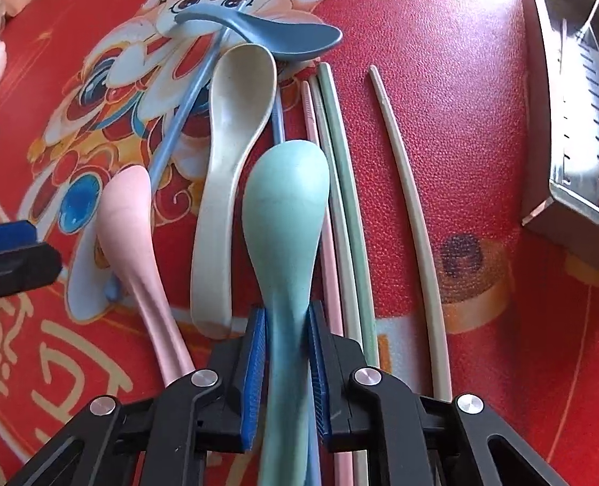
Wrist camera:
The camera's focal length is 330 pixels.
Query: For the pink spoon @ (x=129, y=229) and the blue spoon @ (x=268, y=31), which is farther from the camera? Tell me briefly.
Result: The more distant is the blue spoon.
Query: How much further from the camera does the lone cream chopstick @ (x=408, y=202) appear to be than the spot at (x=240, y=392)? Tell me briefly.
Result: That's about 61 mm.
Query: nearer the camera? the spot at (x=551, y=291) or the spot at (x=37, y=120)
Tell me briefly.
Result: The spot at (x=551, y=291) sits closer.
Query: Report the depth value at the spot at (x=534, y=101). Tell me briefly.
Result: The spot at (x=534, y=101) sits about 140 mm away.
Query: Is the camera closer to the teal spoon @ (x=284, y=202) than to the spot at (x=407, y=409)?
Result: No.
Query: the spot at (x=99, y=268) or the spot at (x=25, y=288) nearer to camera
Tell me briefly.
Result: The spot at (x=25, y=288) is closer to the camera.
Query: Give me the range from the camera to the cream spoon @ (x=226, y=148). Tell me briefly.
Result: Estimated at 144 mm.
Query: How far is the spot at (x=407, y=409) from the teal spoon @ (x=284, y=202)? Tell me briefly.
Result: 79 mm or so.
